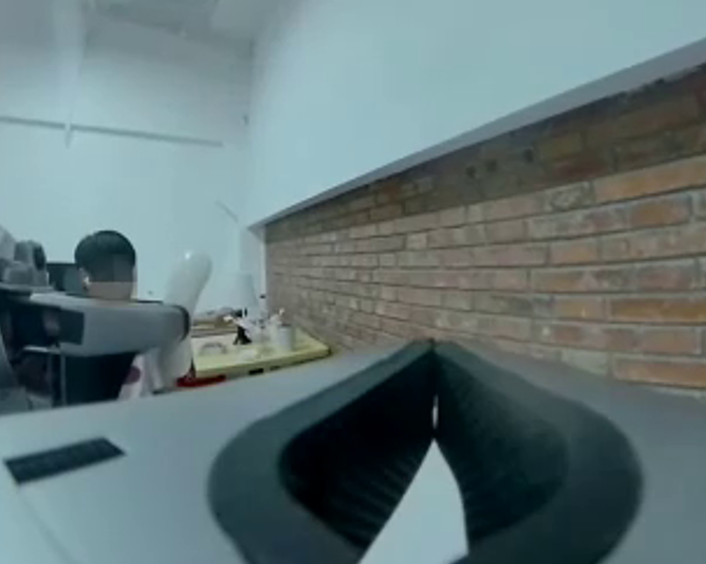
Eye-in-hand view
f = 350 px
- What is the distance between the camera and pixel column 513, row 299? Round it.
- 0.8 meters
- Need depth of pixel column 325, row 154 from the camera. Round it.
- 1.3 meters
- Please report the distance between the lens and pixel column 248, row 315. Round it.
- 1.9 meters
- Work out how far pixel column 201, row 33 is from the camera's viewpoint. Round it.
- 2.4 meters
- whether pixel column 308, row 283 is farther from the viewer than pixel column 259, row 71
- no
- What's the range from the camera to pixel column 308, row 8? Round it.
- 1.5 meters
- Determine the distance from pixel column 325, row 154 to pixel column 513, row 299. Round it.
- 0.9 meters
